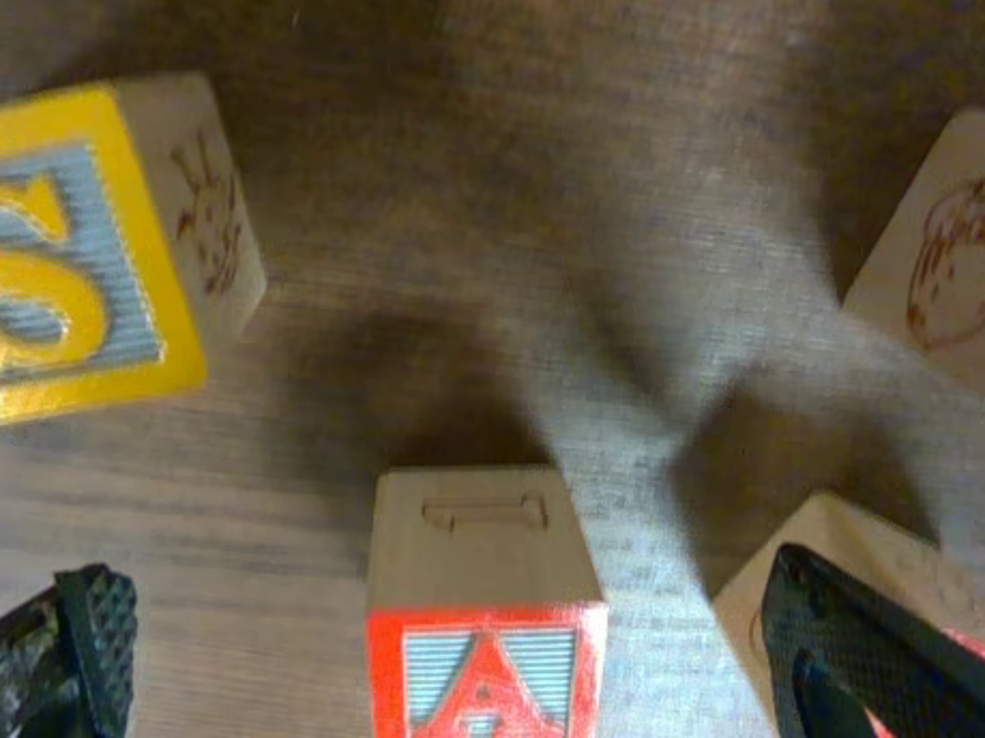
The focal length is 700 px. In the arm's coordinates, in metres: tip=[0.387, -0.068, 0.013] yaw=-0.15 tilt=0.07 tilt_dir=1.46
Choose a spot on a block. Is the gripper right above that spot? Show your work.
Block: at (41, 215)
Where the gripper would land: (419, 599)
Error right in the picture: about -0.036 m
Error up in the picture: about 0.054 m
Picture right, in the arm's axes = (cos(yaw), sin(yaw)) = (cos(-0.15), sin(-0.15)) = (0.989, -0.149)
Picture up, in the arm's axes = (-sin(yaw), cos(yaw)) = (0.149, 0.989)
Move = error right * picture right + error up * picture up = -0.036 * (0.989, -0.149) + 0.054 * (0.149, 0.989) = (-0.028, 0.059) m
Target = tip + move = (0.387, -0.068) + (-0.028, 0.059) = (0.359, -0.009) m
Distance to move = sqrt((-0.028)^2 + 0.059^2) = 0.065 m
Lined up (within 0.02 m)? 0.065 >= 0.02, so no
